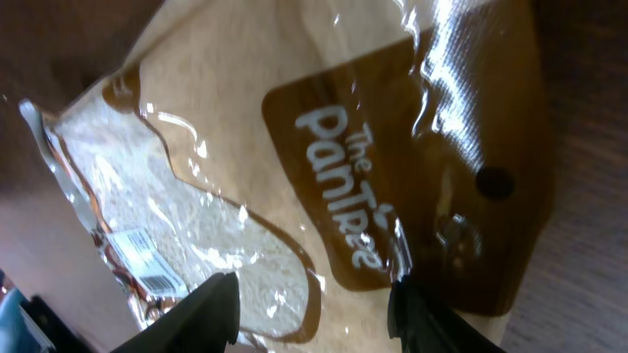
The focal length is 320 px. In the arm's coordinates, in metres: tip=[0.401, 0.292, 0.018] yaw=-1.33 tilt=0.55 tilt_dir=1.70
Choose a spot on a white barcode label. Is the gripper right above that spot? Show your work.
White barcode label: at (147, 265)
Where the gripper would land: (330, 270)
Error right in the picture ~ -0.109 m
Error up in the picture ~ -0.040 m
Picture right, in the arm's axes = (cos(yaw), sin(yaw)) = (cos(-1.33), sin(-1.33)) = (0.238, -0.971)
Picture up, in the arm's axes = (-sin(yaw), cos(yaw)) = (0.971, 0.238)
Move = error right * picture right + error up * picture up = -0.109 * (0.238, -0.971) + (-0.040) * (0.971, 0.238) = (-0.065, 0.096) m
Target = tip + move = (0.401, 0.292) + (-0.065, 0.096) = (0.336, 0.388) m
Distance to move = sqrt((-0.065)**2 + 0.096**2) = 0.116 m
Lined up (within 0.02 m)? 0.116 >= 0.02, so no
